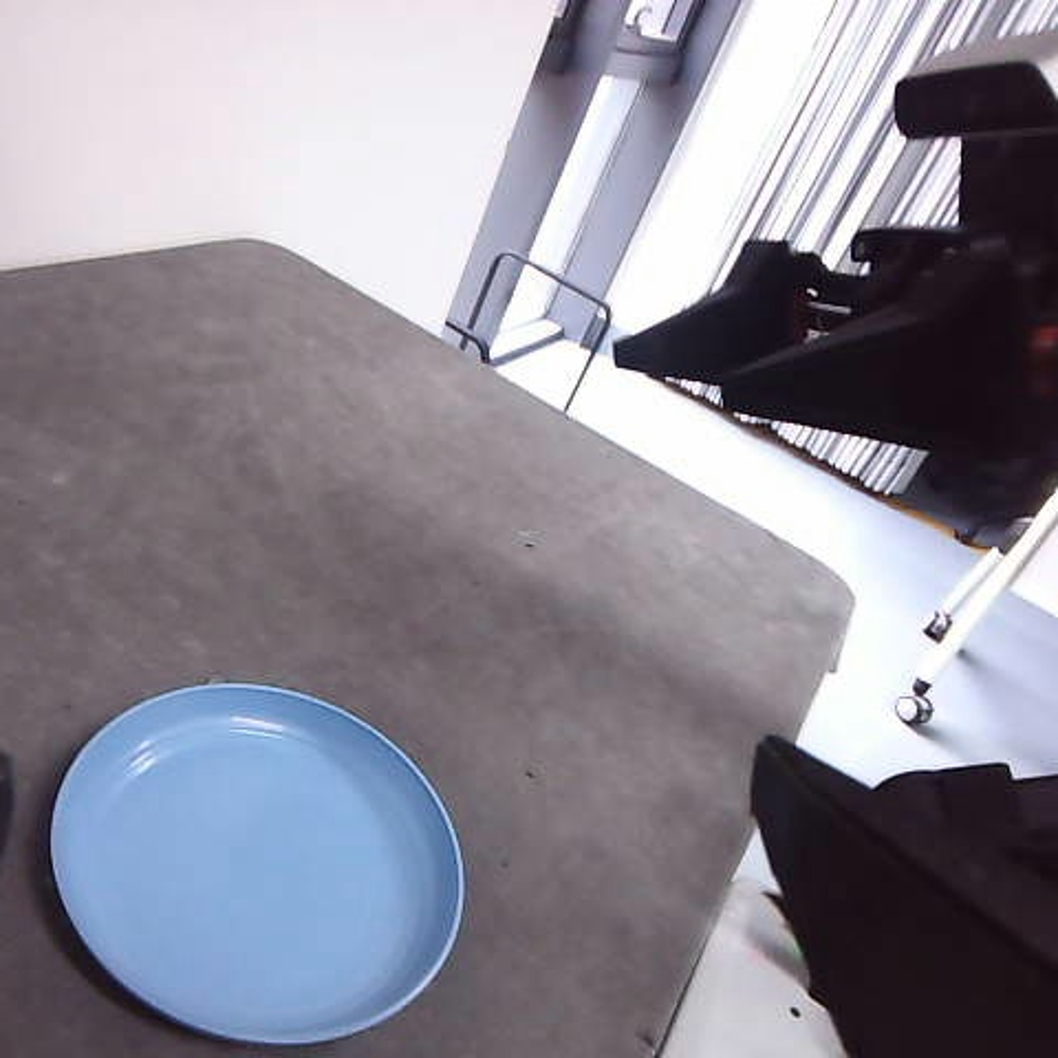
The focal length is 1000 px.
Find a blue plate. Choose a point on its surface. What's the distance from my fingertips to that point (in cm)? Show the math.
Where the fingertips would meet: pixel (395, 770), depth ≈ 12.3 cm
Blue plate: pixel (256, 856), depth ≈ 49.4 cm
Forward = object depth − fingertip depth = 49.4 − 12.3 = 37.1 cm
Right of the fingertips ≈ -6.5 cm
Down from the fingertips ≈ 13.1 cm
Total distance = √(forward² + right² + down²) = √(37.1² + (-6.5)² + 13.1²) = 39.9 cm
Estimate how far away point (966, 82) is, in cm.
30.8
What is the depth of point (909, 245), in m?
0.34
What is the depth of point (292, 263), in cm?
118.0
